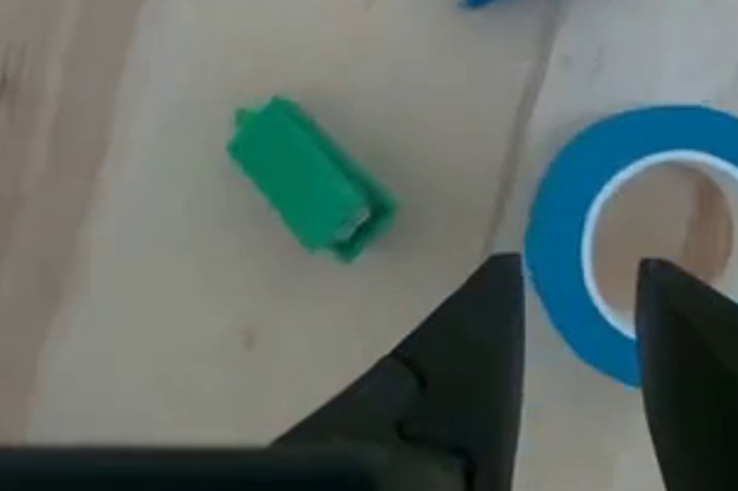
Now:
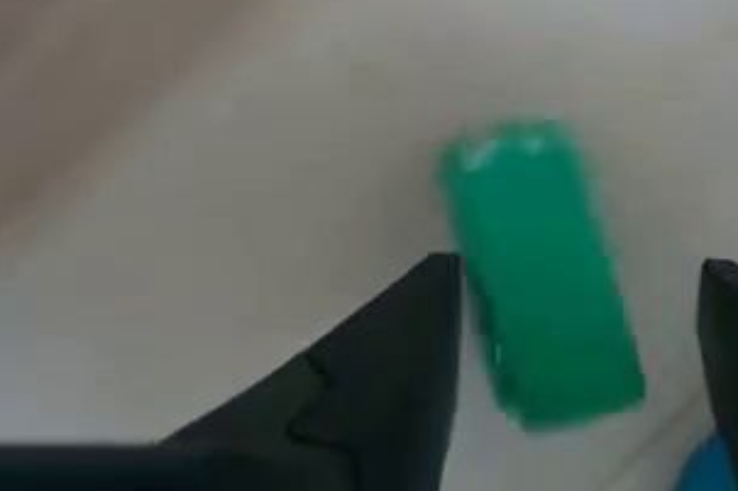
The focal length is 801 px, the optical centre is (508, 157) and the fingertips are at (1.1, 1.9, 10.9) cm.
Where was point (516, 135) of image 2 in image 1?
[250, 107]
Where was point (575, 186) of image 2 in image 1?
[302, 120]
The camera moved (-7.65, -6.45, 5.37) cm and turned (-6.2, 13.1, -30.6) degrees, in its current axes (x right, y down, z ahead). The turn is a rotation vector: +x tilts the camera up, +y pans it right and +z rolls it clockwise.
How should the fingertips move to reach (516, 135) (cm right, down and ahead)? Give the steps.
Same point in image 1: (250, 107)
Lens distortion: small
Without the rotation = (250, 107) rotated by (6.2, -13.1, 30.6) degrees = (125, -180)
Disparity in x = 125 − 516 = -391 px
Pixels from centre = 125 − 508 = -383 px
Depth = (focal length × move right − pixels from centre × move ahead) ÷ disparity = (801 × (-7.65) − (-383) × 5.37) ÷ (-391) = (-6127.65 − (-2056.71)) ÷ (-391) = -4070.94 ÷ (-391) = 10.4 cm
Right of the camera = (x − centre x) × depth ÷ focal length = (516 − 508) × 10.4 ÷ 801 = 0.1 cm
Down from the camera = (y − centre y) × depth ÷ focal length = (135 − 157) × 10.4 ÷ 801 = -0.3 cm
Offset = (right, down, depth) − fingertips = (0.1, -0.3, 10.4) − (1.1, 1.9, 10.9) = (-1.0, -2.2, -0.5) cm
Between the fingers? no
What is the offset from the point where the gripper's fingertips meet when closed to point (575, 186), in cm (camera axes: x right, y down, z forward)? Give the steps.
Same point in image 1: (302, 120)
Lens distortion: small
Without the rotation = (302, 120) rotated by (6.2, -13.1, 30.6) degrees = (173, -133)
Disparity in x = 173 − 575 = -402 px
Pixels from centre = 173 − 508 = -335 px
Depth = (focal length × move right − pixels from centre × move ahead) ÷ disparity = (801 × (-7.65) − (-335) × 5.37) ÷ (-402) = (-6127.65 − (-1798.95)) ÷ (-402) = -4328.7 ÷ (-402) = 10.8 cm
Right of the camera = (x − centre x) × depth ÷ focal length = (575 − 508) × 10.8 ÷ 801 = 0.9 cm
Down from the camera = (y − centre y) × depth ÷ focal length = (186 − 157) × 10.8 ÷ 801 = 0.4 cm
Offset = (right, down, depth) − fingertips = (0.9, 0.4, 10.8) − (1.1, 1.9, 10.9) = (-0.2, -1.5, -0.1) cm
Between the fingers? maybe
